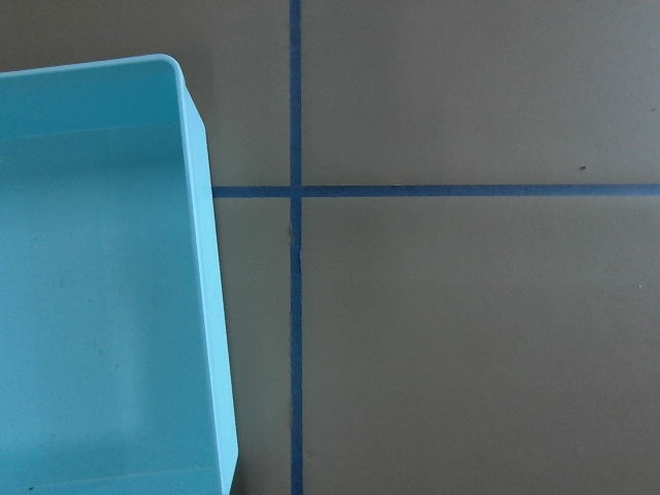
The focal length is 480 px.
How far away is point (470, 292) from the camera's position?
1.401 feet

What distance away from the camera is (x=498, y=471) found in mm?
418

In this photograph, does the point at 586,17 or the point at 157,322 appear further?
the point at 586,17

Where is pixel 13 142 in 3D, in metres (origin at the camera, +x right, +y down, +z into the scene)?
(-0.284, -0.092, 0.425)

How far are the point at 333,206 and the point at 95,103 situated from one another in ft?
0.70

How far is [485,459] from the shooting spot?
418 millimetres

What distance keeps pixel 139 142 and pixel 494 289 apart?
1.128 feet

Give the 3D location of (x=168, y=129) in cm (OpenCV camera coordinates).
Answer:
(-14.6, -10.5, 42.8)

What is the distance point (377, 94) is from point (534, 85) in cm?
14.5

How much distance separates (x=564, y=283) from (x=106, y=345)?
409 mm

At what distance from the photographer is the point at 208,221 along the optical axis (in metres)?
0.39

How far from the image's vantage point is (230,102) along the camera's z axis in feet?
1.42

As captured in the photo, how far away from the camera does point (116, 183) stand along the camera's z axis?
424 millimetres

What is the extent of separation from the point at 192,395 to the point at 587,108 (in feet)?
1.44

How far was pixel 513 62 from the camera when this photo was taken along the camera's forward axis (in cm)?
44.1

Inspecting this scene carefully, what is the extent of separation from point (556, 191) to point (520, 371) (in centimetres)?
16.6

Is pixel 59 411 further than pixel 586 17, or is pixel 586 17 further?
pixel 586 17

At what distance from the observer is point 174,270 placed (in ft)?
1.38

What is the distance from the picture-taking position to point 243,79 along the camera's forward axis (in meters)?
0.44

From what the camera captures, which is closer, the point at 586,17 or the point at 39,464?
the point at 39,464

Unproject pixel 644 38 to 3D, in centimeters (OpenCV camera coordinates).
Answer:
(29.3, -19.5, 44.4)
